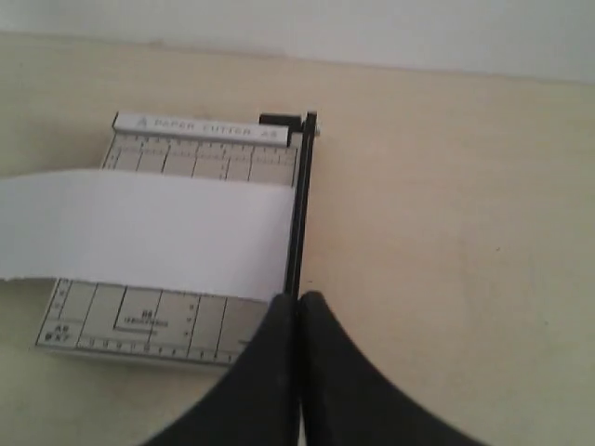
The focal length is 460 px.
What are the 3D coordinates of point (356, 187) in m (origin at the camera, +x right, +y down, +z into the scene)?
(0.059, -0.016, 0.440)

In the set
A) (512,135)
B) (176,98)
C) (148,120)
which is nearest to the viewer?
(148,120)

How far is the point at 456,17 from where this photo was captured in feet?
1.490

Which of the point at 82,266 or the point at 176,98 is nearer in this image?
the point at 82,266

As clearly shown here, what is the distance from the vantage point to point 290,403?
0.080m

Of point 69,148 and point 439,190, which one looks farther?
point 69,148

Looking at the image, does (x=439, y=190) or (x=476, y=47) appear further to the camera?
(x=476, y=47)

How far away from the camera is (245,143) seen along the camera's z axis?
42.5 cm

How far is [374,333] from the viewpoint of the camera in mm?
368

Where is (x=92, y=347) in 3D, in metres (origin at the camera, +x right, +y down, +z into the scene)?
(-0.146, 0.104, 0.332)

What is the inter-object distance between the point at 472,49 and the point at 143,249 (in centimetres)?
38.6

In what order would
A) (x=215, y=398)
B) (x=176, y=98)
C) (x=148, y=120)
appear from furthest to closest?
(x=176, y=98) > (x=148, y=120) > (x=215, y=398)

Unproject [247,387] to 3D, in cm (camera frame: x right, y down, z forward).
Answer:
(-0.8, 3.0, 7.6)

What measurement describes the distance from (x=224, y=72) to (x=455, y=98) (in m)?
0.257

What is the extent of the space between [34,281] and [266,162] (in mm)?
225

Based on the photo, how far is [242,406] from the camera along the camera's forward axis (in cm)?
7.0

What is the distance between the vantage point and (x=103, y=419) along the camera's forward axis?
0.342 metres

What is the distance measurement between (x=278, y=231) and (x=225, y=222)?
0.149ft

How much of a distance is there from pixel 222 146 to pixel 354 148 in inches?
5.27

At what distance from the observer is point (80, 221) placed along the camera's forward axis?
38.6cm

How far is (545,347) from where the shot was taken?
14.15 inches

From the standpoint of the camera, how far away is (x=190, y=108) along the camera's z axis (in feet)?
1.638

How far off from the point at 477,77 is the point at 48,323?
1.568ft
